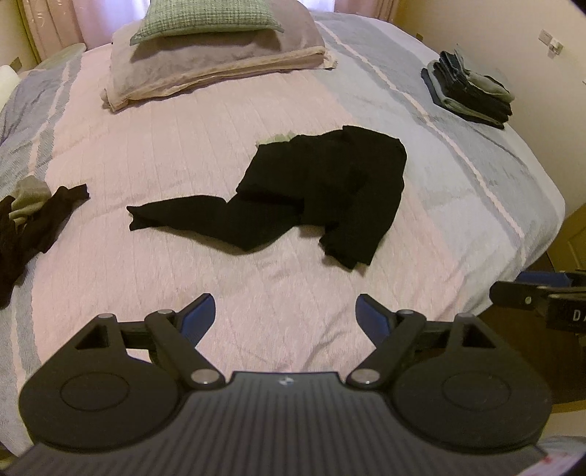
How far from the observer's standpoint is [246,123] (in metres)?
0.59

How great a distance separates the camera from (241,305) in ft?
1.32

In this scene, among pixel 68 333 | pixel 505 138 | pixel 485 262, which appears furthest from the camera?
pixel 505 138

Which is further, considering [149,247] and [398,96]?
[398,96]

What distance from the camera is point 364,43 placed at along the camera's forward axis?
33.69 inches

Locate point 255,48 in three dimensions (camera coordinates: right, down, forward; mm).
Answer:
(-104, -590, 654)

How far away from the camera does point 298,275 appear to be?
0.43 meters

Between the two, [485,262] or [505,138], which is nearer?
[485,262]

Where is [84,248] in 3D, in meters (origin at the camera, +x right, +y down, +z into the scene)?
(-0.400, 0.006, 0.420)

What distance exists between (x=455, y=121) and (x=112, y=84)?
1008 mm

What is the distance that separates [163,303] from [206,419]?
39.2 centimetres

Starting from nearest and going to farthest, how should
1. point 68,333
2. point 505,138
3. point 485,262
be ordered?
point 68,333 → point 485,262 → point 505,138

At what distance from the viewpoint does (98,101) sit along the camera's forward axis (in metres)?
0.61

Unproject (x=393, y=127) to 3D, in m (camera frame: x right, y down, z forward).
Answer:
(0.275, -0.313, 0.637)

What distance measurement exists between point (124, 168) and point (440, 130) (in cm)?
82.3

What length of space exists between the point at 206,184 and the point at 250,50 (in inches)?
19.24

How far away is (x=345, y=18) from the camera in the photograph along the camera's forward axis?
96.6cm

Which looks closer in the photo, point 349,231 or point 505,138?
point 349,231

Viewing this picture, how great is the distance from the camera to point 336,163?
0.53 meters

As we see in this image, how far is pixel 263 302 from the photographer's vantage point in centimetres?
41.0

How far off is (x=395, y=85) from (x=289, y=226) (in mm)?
657

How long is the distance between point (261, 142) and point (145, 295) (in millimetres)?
389

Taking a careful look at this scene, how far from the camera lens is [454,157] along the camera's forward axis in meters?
0.60
